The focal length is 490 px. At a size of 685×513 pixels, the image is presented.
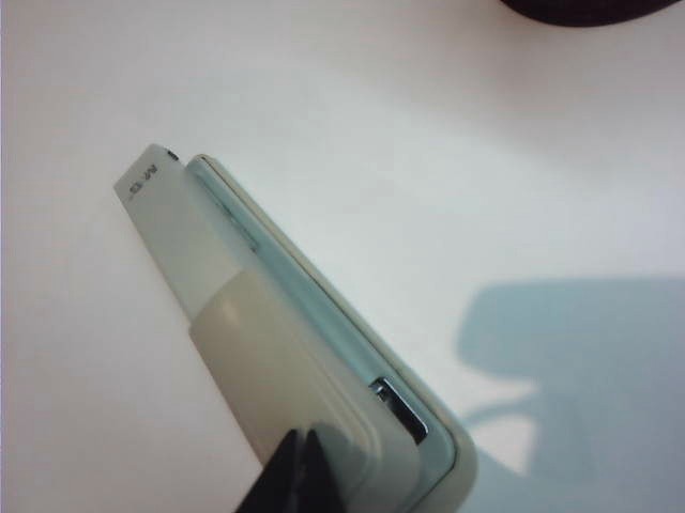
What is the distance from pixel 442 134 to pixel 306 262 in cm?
6.4

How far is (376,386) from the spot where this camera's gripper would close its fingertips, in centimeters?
4.7

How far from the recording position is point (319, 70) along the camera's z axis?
19.4 cm

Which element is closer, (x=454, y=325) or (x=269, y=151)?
(x=454, y=325)

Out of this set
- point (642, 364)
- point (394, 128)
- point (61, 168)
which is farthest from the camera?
point (61, 168)

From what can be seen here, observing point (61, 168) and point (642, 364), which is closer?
point (642, 364)

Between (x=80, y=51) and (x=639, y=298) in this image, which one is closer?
(x=639, y=298)

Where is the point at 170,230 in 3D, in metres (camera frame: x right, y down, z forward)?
(-0.062, -0.009, 0.169)

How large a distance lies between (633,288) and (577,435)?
4.1 cm

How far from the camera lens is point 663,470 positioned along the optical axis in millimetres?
117

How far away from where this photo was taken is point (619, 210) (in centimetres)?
13.6

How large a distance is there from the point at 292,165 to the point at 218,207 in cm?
3.2

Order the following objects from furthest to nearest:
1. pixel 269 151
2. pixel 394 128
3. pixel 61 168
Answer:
pixel 61 168
pixel 269 151
pixel 394 128

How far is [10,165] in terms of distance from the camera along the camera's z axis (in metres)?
0.265

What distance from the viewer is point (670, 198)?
13.2cm

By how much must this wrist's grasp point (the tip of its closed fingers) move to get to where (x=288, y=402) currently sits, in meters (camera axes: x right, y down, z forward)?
(-0.005, -0.003, 0.018)

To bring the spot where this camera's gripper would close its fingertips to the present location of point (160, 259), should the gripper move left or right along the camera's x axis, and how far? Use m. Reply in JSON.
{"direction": "left", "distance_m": 0.056}

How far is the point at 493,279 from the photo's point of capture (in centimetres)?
14.5

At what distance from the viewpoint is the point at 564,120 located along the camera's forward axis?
149mm

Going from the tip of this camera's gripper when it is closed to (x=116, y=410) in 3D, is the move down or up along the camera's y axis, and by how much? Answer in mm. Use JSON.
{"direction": "down", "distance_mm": 23}

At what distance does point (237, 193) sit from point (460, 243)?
0.091m

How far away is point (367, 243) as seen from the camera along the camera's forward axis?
0.165m

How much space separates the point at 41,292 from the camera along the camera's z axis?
22.5 centimetres

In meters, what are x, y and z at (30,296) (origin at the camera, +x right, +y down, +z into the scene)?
(-0.148, 0.019, 0.228)

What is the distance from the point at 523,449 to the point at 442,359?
0.103 feet

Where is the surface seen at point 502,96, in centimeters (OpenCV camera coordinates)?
(5.0, -5.2, 16.0)

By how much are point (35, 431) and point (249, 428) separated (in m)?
0.138
